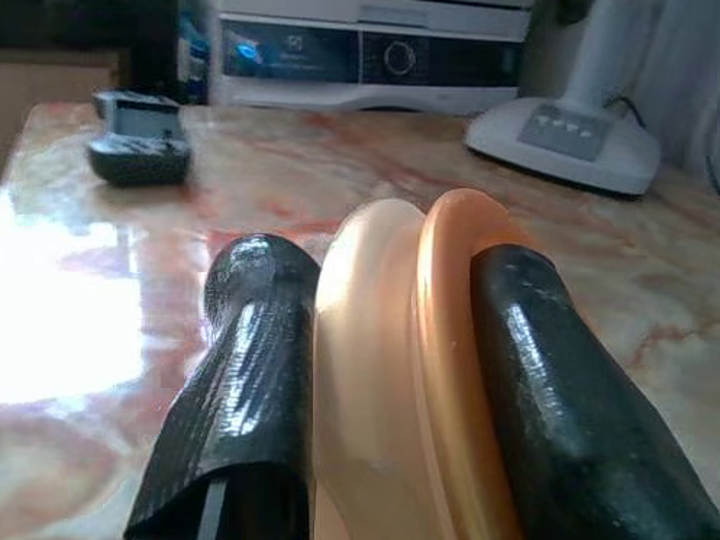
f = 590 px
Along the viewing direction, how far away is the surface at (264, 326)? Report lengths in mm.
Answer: 74 millimetres.
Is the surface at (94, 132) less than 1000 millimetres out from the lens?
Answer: Yes.
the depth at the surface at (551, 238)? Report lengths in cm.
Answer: 56.2 centimetres.
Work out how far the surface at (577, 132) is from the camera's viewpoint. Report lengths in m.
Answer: 0.692 metres.
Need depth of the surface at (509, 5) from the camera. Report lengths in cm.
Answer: 94.2 centimetres.
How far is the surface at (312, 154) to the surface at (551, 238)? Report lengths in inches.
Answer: 10.6 inches.
